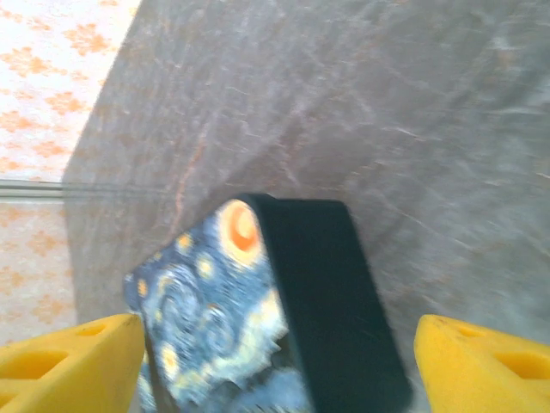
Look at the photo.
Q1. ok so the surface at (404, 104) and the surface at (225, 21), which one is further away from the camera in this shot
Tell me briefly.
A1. The more distant is the surface at (225, 21).

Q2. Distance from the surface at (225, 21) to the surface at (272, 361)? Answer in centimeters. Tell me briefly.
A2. Roughly 27.7 cm.

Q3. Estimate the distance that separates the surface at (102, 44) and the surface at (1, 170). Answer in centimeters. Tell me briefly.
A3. It's about 39.1 cm.

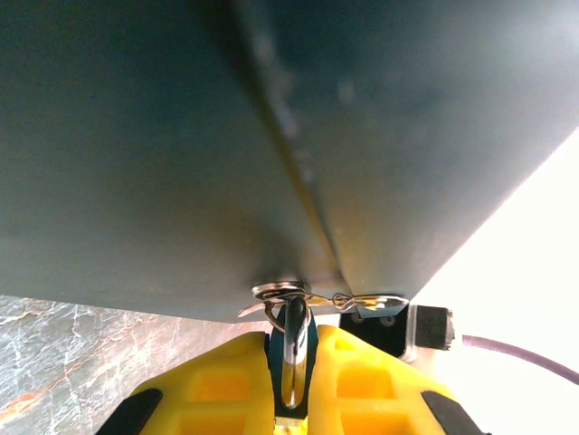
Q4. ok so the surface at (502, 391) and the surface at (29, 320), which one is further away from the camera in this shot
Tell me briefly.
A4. The more distant is the surface at (502, 391).

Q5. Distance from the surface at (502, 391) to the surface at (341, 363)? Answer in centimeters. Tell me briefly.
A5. Roughly 63.3 cm.

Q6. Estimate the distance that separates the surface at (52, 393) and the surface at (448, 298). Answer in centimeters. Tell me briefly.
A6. It's about 61.0 cm.

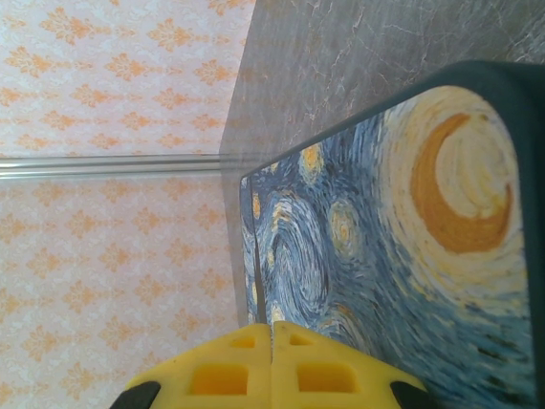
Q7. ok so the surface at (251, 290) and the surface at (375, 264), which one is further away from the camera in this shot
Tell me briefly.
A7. The more distant is the surface at (251, 290).

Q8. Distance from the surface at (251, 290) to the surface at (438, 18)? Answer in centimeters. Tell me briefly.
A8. Roughly 14.8 cm.

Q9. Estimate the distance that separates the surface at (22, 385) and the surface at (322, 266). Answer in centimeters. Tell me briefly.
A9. It's about 73.5 cm.

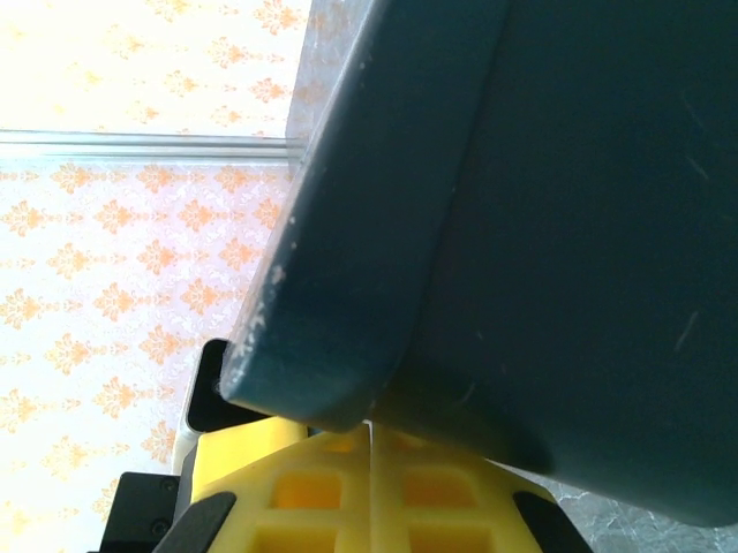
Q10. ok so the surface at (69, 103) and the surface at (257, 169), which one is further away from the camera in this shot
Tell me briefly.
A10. The more distant is the surface at (257, 169).

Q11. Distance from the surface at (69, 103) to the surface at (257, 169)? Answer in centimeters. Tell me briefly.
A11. Roughly 29.2 cm.

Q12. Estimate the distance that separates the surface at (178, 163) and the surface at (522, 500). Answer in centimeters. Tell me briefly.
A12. It's about 82.8 cm.

